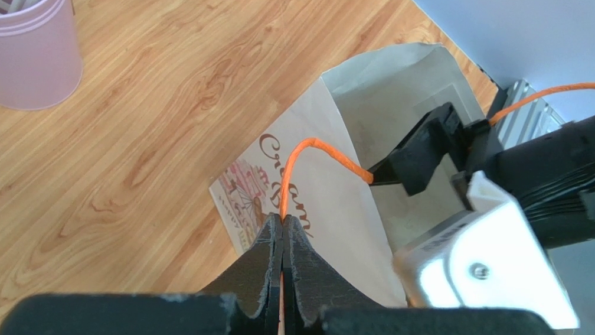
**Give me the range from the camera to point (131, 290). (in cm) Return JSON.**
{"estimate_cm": 38.5}

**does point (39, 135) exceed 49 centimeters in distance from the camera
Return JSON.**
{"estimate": false}

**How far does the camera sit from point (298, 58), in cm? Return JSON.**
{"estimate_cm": 55.0}

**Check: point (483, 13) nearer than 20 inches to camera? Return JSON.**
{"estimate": false}

